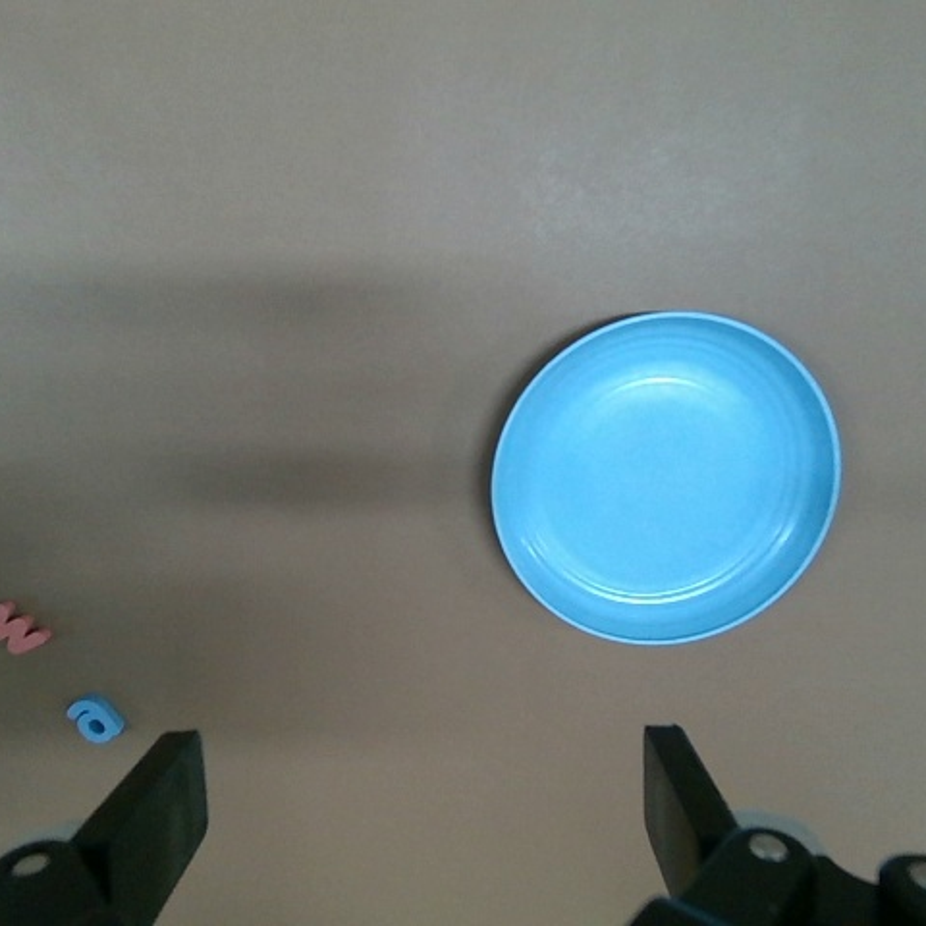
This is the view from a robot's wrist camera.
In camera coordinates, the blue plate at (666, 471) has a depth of 43.8 centimeters.
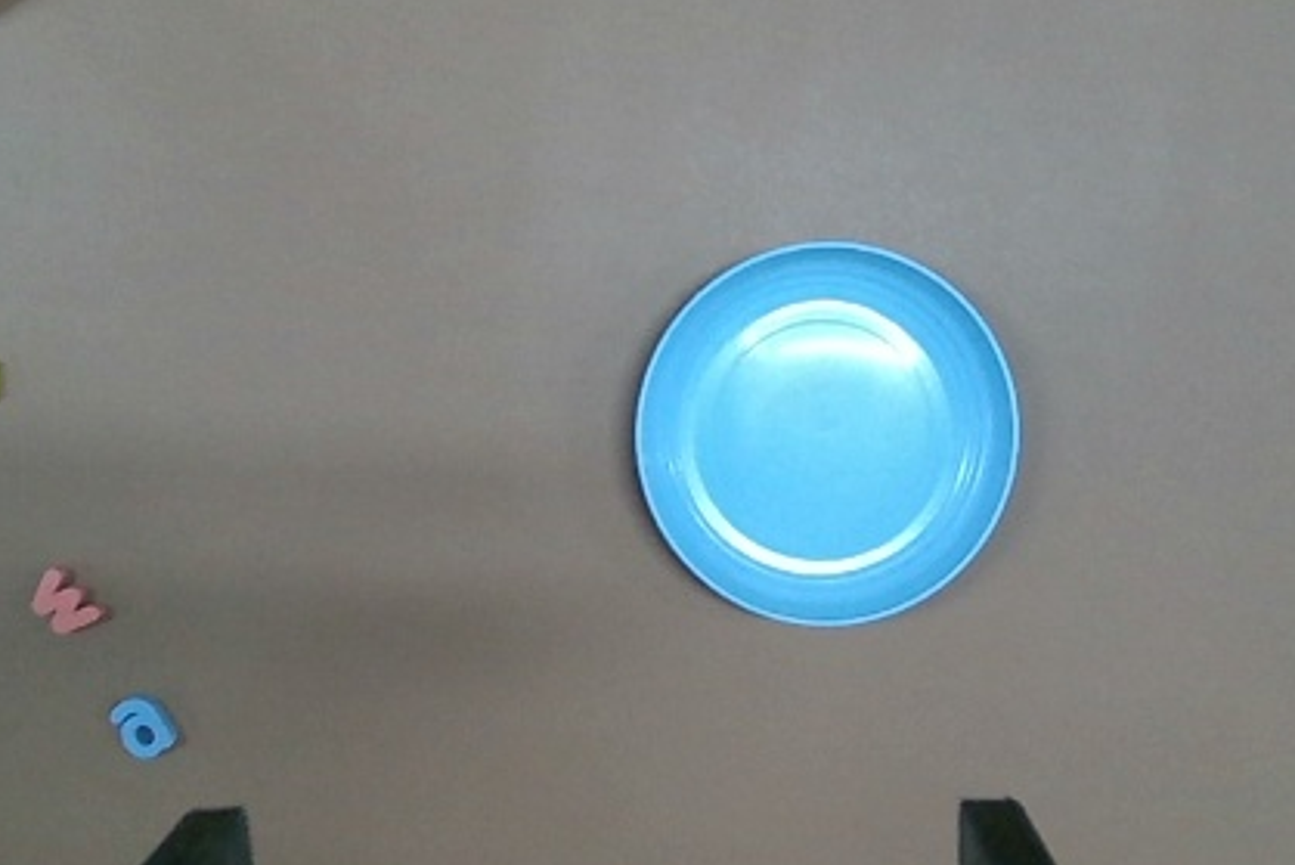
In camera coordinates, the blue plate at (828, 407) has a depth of 63.1 centimeters.
